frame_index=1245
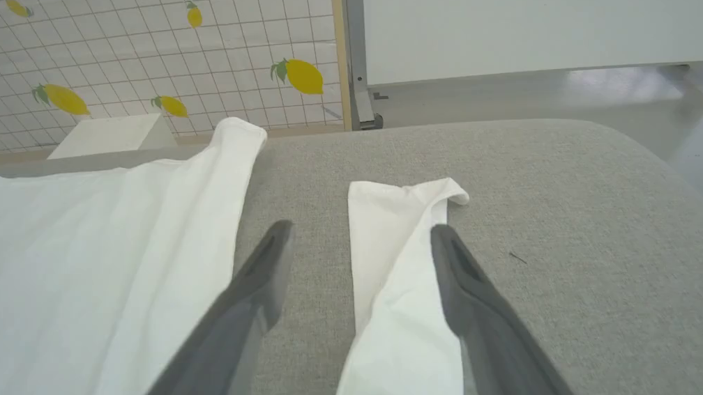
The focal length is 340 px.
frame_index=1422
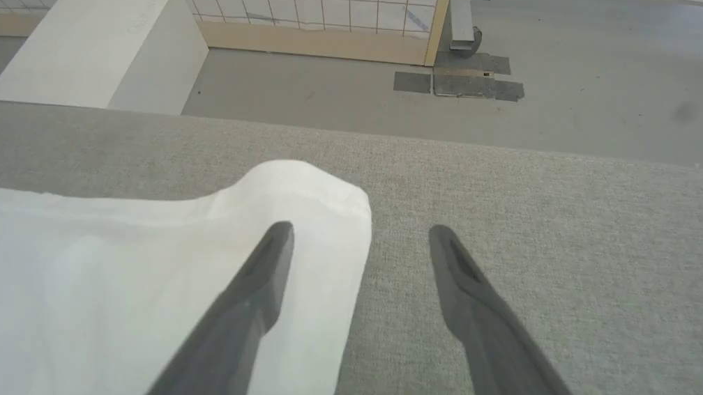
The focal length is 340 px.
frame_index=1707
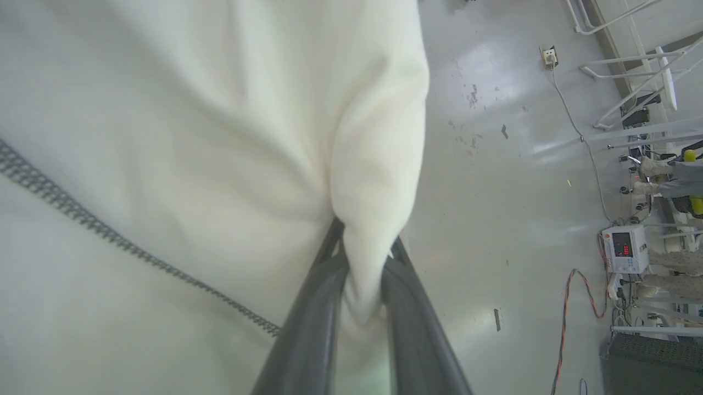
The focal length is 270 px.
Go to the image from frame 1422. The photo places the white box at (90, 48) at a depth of 544 mm.
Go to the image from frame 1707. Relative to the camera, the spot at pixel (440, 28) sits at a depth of 921 mm.
